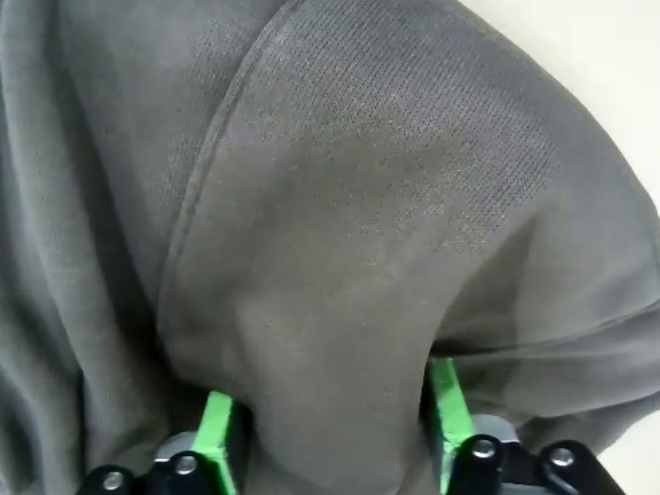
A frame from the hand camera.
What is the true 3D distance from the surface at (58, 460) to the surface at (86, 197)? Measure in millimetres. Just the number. 74
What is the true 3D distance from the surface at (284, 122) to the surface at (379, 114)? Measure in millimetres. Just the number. 20
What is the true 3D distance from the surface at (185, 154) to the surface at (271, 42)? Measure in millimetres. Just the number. 31
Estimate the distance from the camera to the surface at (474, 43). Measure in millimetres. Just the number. 94
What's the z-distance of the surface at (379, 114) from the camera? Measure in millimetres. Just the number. 97
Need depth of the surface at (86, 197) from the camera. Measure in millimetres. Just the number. 103
